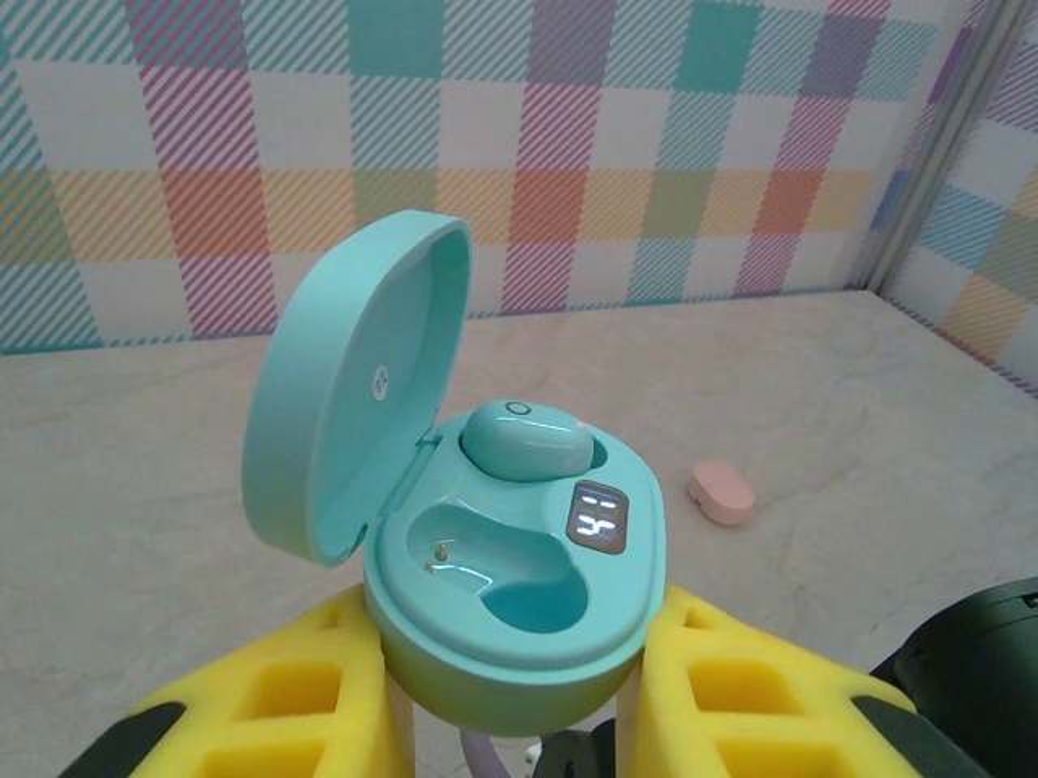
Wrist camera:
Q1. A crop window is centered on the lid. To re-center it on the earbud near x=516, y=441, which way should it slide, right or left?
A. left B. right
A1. B. right

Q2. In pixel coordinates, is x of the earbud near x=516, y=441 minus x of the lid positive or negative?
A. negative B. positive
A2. B. positive

